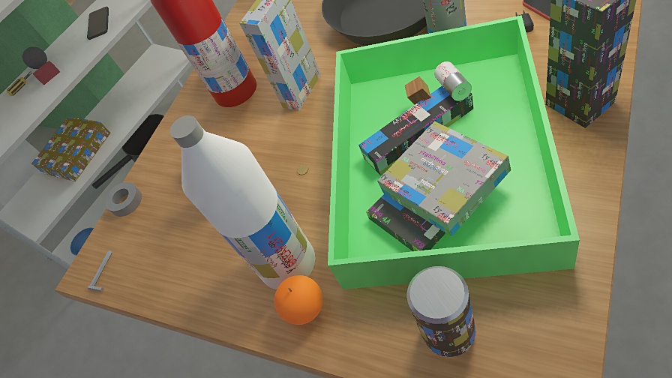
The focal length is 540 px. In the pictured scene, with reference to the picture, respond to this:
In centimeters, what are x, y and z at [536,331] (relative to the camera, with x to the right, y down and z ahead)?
(24.0, 17.1, 64.8)

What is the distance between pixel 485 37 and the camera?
0.873 meters

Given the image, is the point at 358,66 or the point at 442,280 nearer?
the point at 442,280

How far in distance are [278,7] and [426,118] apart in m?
0.289

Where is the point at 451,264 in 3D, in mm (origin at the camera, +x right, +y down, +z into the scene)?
(144, 94, 678)

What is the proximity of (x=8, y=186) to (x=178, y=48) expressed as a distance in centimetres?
94.9

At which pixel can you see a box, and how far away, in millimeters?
(404, 224), 752 millimeters

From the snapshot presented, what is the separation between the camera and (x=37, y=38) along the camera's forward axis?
71.36 inches

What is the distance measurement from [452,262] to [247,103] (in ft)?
1.739

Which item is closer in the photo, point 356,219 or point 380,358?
point 380,358

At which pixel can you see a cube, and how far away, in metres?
(417,91), 0.834 metres

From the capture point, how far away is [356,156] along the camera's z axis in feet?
2.858

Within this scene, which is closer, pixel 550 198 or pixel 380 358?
pixel 380 358

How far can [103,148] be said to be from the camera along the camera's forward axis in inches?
70.73

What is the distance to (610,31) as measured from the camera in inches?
26.07

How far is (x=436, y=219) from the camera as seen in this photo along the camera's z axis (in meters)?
0.704

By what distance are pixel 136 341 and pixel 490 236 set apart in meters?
1.320

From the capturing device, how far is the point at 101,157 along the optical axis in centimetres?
177.6

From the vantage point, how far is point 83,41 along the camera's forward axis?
1.700 metres
